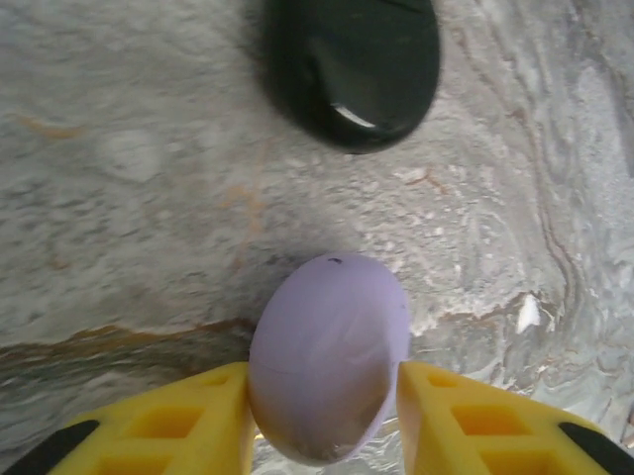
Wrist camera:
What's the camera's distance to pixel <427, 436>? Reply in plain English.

The range from the camera to pixel <427, 436> is 2.5 inches.

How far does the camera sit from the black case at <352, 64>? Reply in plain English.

The range from the camera to the black case at <352, 64> is 3.3 inches.

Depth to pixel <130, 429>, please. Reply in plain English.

The photo places pixel <130, 429> at a depth of 2.4 inches.

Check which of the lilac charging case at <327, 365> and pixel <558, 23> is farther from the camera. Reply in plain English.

Ranking the lilac charging case at <327, 365> and pixel <558, 23> by depth, the farther comes out as pixel <558, 23>.

